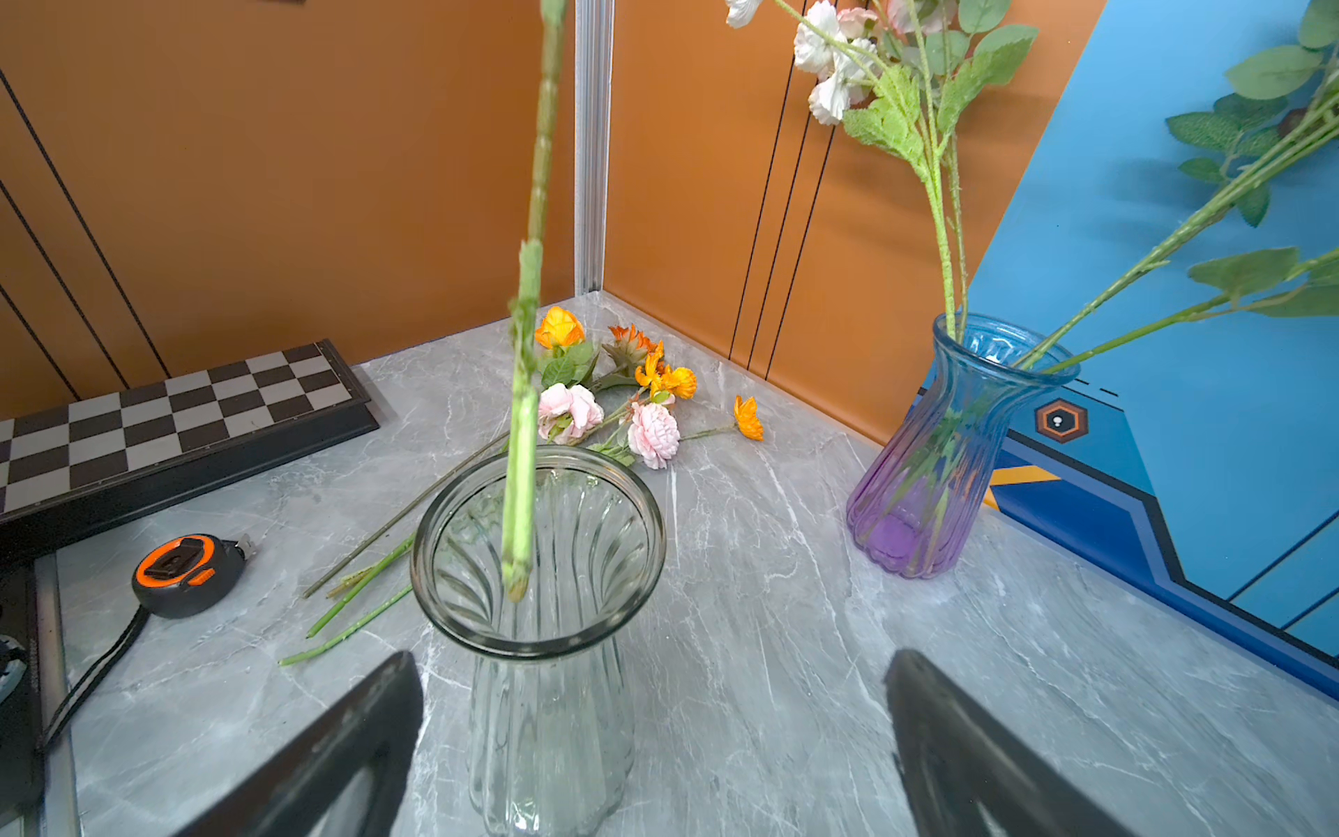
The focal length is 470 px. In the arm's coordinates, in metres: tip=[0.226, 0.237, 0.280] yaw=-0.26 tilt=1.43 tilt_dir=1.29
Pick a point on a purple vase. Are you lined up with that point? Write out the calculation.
Purple vase: at (913, 507)
Going straight down, the gripper lands: below the image
Gap right in the image ~ 0.263 m
Gap up in the image ~ 0.249 m
Image right, in the arm's axes = (cos(yaw), sin(yaw)) = (cos(-0.26), sin(-0.26)) = (0.966, -0.257)
Image up, in the arm's axes = (-sin(yaw), cos(yaw)) = (0.257, 0.966)
Move = gap right * image right + gap up * image up = 0.263 * (0.966, -0.257) + 0.249 * (0.257, 0.966) = (0.318, 0.173) m
Goal = tip + move = (0.226, 0.237) + (0.318, 0.173) = (0.544, 0.410) m
Distance to move = sqrt(0.318**2 + 0.173**2) = 0.362 m
Lined up (within 0.02 m)? 0.362 >= 0.02, so no
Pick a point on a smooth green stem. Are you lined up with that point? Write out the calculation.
Smooth green stem: at (332, 640)
Going straight down, the gripper lands: below the image
Gap right in the image ~ -0.214 m
Gap up in the image ~ 0.149 m
Image right, in the arm's axes = (cos(yaw), sin(yaw)) = (cos(-0.26), sin(-0.26)) = (0.966, -0.257)
Image up, in the arm's axes = (-sin(yaw), cos(yaw)) = (0.257, 0.966)
Move = gap right * image right + gap up * image up = -0.214 * (0.966, -0.257) + 0.149 * (0.257, 0.966) = (-0.168, 0.199) m
Goal = tip + move = (0.226, 0.237) + (-0.168, 0.199) = (0.058, 0.436) m
Distance to move = sqrt((-0.168)**2 + 0.199**2) = 0.260 m
Lined up (within 0.02 m)? 0.260 >= 0.02, so no
